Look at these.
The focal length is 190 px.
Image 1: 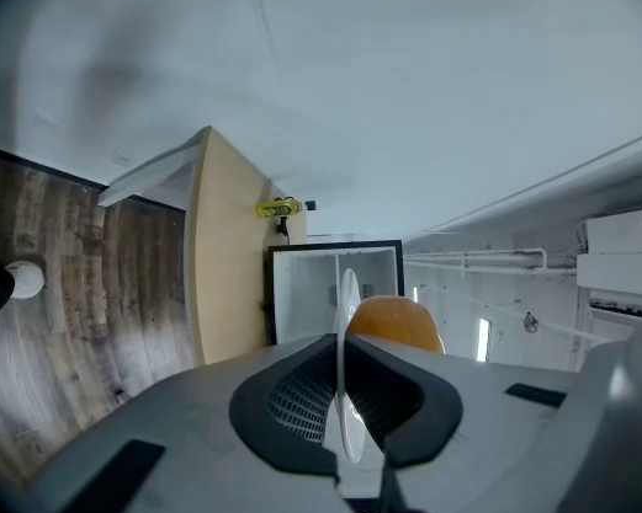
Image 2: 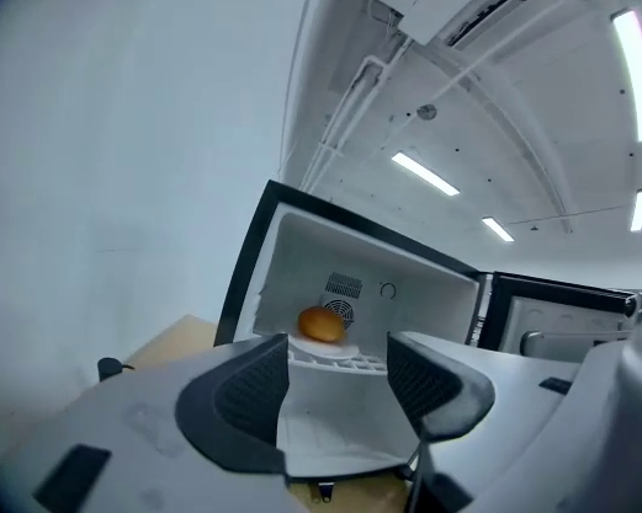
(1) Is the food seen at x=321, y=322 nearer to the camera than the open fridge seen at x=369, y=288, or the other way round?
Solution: food
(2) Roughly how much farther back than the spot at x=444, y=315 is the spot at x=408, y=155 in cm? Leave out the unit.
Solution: 157.9
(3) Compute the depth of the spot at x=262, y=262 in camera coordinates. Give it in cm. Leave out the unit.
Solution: 20.6
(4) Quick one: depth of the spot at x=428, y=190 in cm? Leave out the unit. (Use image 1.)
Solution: 81.7
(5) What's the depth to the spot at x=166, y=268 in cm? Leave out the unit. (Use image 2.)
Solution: 47.3
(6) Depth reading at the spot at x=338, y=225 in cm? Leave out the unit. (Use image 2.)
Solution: 21.8
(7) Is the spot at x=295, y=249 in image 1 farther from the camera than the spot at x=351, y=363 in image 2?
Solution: Yep
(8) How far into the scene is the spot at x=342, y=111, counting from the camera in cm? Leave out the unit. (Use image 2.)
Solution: 148.7
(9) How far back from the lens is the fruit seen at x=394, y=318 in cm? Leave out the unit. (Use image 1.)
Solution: 10.8
